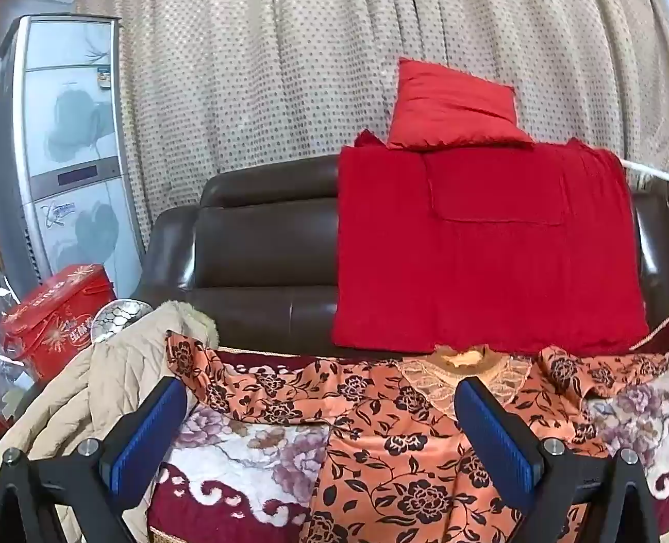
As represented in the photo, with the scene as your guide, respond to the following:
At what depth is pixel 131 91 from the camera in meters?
0.934

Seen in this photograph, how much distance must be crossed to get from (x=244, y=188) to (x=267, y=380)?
0.562 metres

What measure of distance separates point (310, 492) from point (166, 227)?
992 mm

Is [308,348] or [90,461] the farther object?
[308,348]

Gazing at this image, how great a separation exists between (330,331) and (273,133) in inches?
26.60

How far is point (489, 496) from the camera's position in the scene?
10.90 inches

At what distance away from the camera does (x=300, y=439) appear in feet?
1.497

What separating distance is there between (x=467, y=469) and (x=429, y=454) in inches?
2.73

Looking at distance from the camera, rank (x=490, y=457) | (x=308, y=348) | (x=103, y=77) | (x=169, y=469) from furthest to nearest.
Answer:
1. (x=103, y=77)
2. (x=308, y=348)
3. (x=169, y=469)
4. (x=490, y=457)

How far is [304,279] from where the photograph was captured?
797mm

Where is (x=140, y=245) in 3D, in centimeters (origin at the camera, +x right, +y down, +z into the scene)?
(-80.0, -11.6, 114.0)

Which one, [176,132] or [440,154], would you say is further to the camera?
[176,132]

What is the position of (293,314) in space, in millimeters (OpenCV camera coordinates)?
(-98, 102, 743)

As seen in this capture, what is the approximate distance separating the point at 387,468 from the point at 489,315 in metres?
0.428

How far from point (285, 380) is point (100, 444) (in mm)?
571

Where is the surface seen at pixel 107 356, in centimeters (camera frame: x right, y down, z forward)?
(-40.0, 14.5, 44.1)

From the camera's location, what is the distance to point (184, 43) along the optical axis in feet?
2.769

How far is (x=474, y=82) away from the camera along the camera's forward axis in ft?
2.674

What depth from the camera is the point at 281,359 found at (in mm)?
698

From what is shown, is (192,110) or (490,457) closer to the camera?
(490,457)

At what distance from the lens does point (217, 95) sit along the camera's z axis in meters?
0.922

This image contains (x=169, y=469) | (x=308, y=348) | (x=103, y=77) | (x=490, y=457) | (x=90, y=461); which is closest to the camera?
(x=90, y=461)

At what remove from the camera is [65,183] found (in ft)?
2.502
